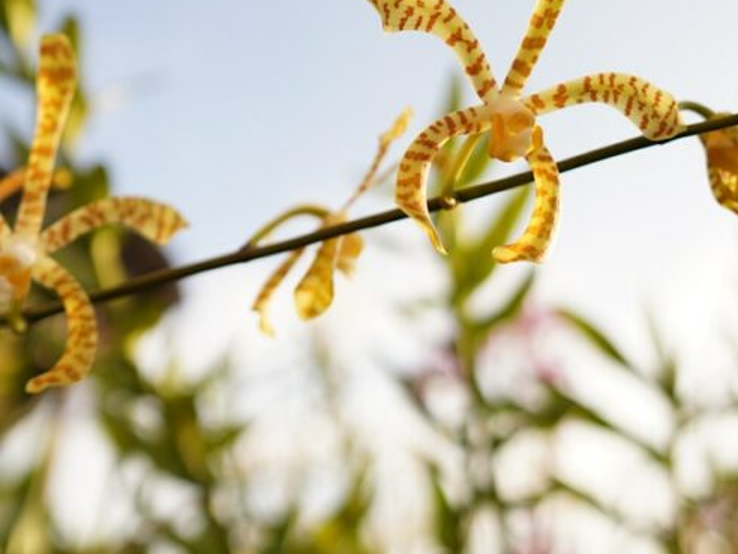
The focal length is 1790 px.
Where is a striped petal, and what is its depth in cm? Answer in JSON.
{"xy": [47, 128], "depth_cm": 39.2}
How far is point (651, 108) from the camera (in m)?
0.329
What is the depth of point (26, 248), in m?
0.383
